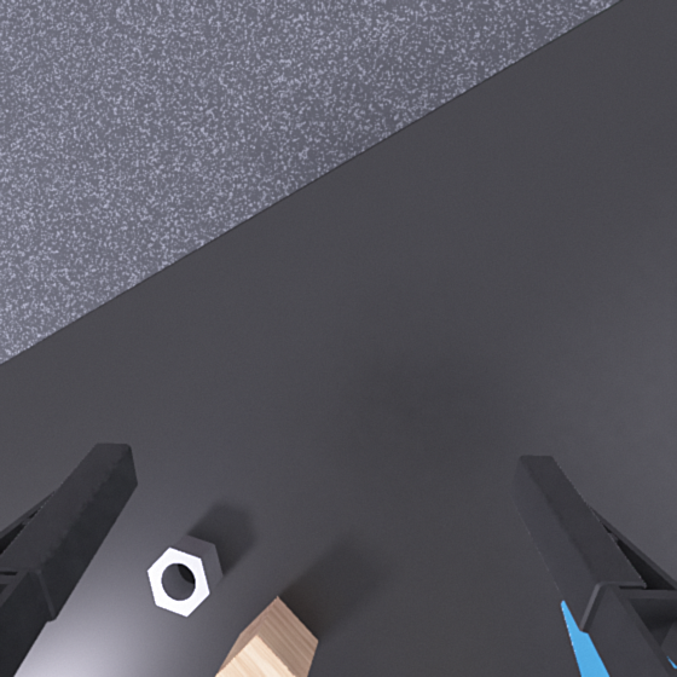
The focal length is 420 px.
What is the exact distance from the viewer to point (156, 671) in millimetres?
297

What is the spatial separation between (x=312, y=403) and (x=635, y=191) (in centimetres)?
23.6

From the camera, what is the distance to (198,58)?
1153 mm

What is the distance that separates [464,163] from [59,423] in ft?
1.11

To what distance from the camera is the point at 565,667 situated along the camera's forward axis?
0.25 metres

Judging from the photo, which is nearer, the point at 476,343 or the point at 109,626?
the point at 476,343

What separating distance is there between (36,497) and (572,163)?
0.44m

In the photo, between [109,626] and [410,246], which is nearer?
[410,246]

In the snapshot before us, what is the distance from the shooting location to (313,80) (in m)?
1.10

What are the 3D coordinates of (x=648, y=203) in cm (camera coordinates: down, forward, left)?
(-8.0, 25.0, -18.3)

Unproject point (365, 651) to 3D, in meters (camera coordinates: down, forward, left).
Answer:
(0.202, 0.273, -0.018)

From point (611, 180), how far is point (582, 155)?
0.02 m

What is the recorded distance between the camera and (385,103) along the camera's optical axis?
106.5 centimetres

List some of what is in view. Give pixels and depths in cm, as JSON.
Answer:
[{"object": "cube", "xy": [271, 647], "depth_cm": 24.6}, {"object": "nut", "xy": [175, 585], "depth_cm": 28.6}]

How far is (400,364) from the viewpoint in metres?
0.27

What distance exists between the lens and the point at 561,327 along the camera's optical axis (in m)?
0.26

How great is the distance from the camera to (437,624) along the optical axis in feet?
0.87

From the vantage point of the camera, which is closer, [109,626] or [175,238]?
[109,626]
